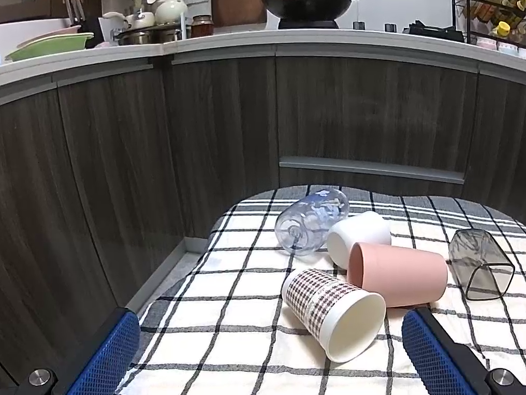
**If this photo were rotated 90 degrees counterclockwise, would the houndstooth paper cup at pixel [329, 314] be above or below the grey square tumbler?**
Below.

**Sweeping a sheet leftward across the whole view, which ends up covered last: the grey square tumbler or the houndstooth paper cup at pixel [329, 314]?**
The houndstooth paper cup.

